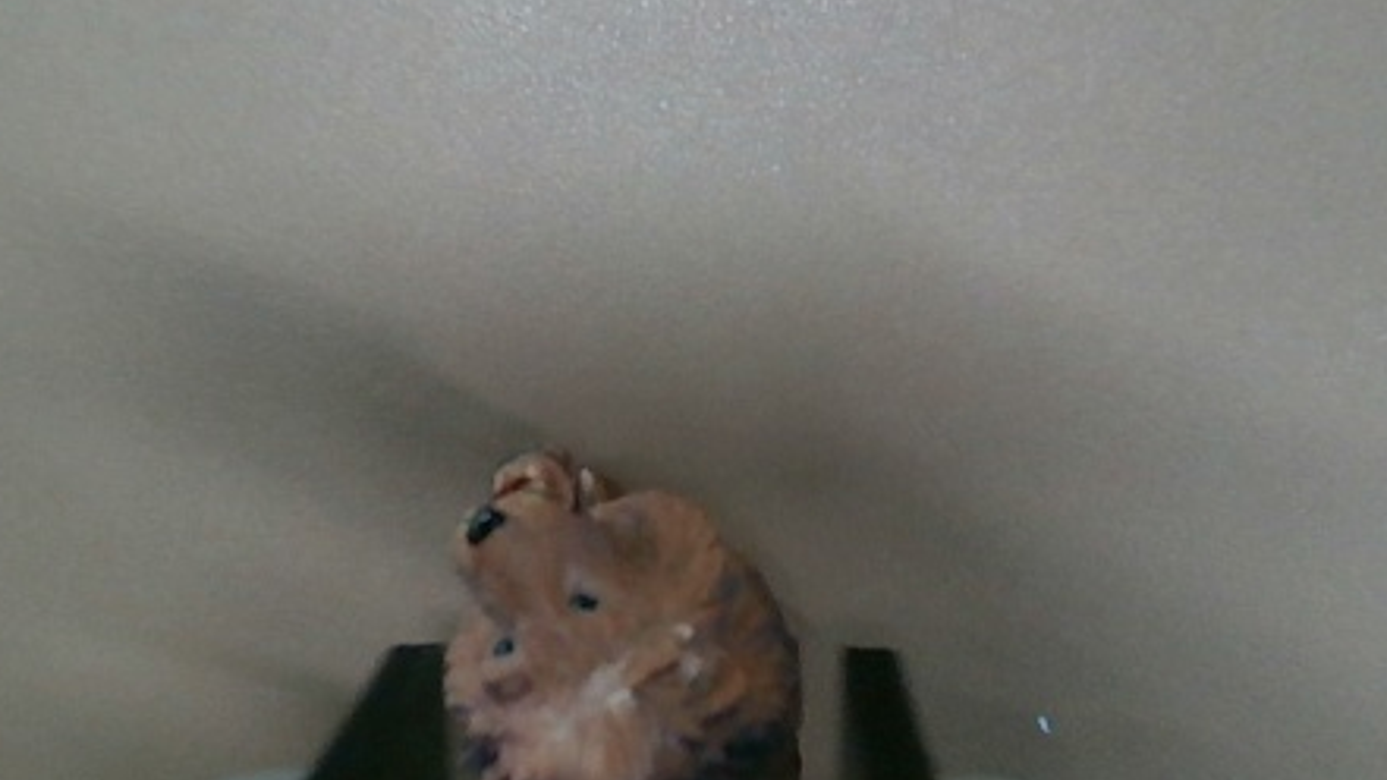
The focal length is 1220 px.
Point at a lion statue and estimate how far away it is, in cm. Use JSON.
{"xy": [627, 665], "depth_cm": 11.5}
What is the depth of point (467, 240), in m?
0.170
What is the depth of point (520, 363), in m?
0.171
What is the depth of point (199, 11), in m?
0.168
